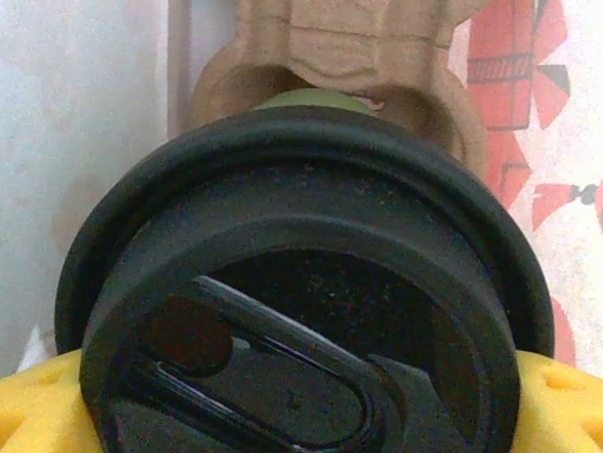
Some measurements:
the takeout coffee at (297,326) ↔ the spot at (540,305) distance	4.2cm.
the spot at (547,370) ↔ the spot at (319,359) distance	3.6cm.
the spot at (291,286) ↔ the spot at (202,357) distance	1.8cm.
